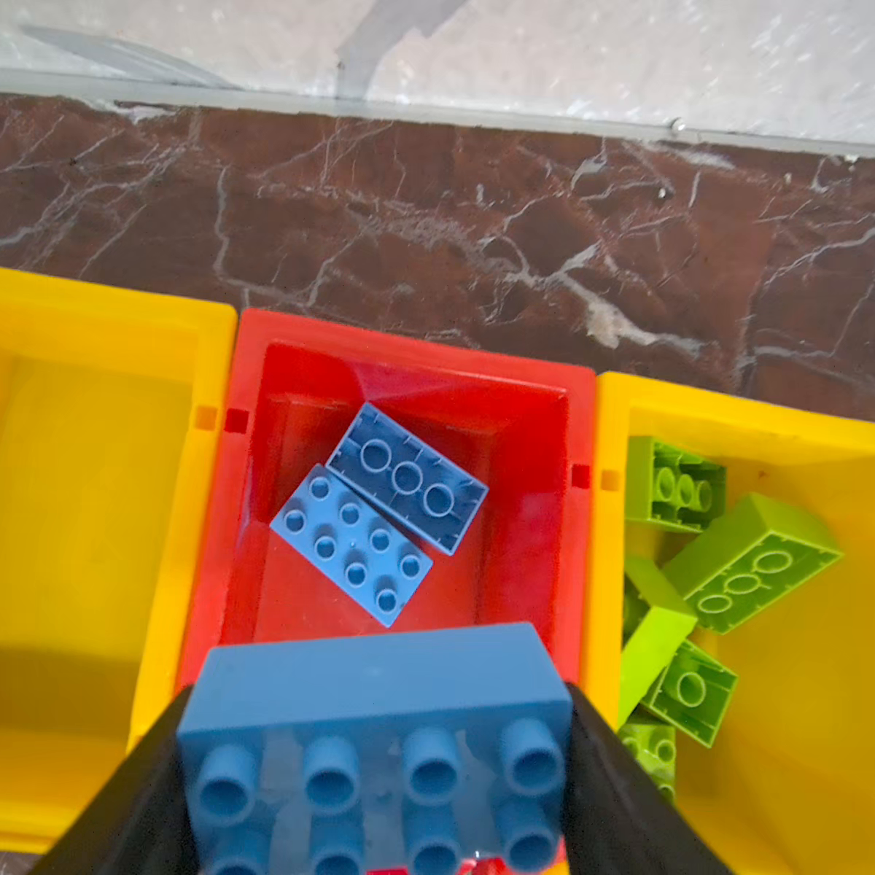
Carrying the small lime green brick at x=766, y=545 to the blue brick at x=372, y=752 means a horizontal move to the left in the frame.
the depth move for the small lime green brick at x=766, y=545 to reach the blue brick at x=372, y=752, relative to the camera, is closer
